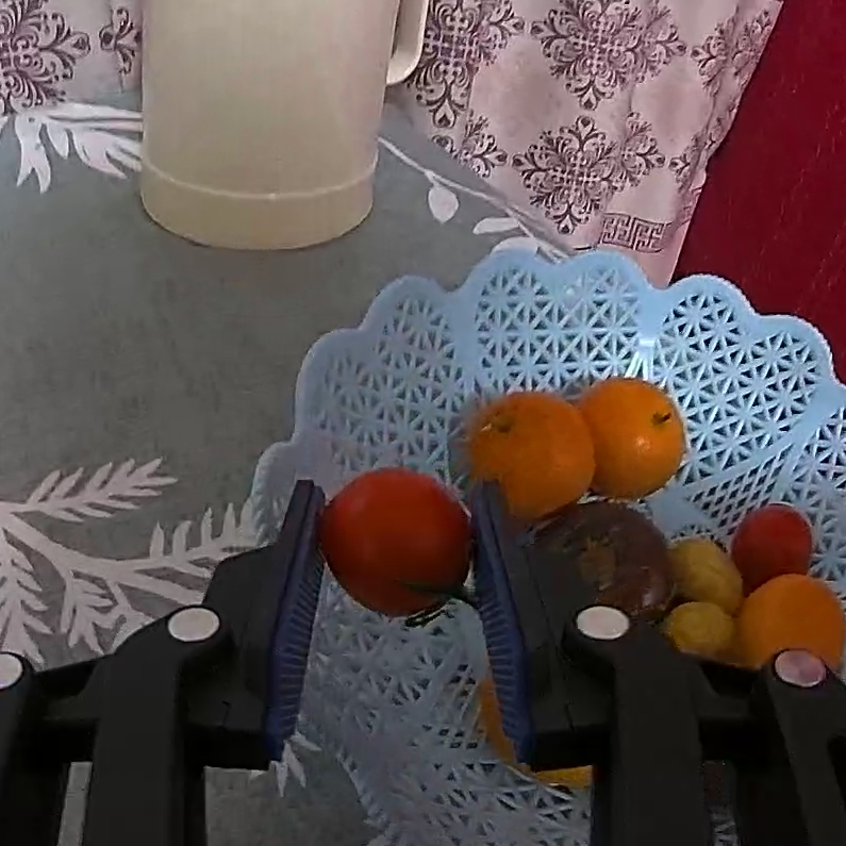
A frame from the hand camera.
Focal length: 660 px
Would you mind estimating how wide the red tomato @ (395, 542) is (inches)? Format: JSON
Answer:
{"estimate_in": 1.0}
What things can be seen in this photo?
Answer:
A cream pitcher, a basket of mixed fruit, a tomato, patterned cloths and a black gripper are in view.
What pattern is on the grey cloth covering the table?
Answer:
It has white leafy branches on it.
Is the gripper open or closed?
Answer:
Partly open, with a tomato between its jaws
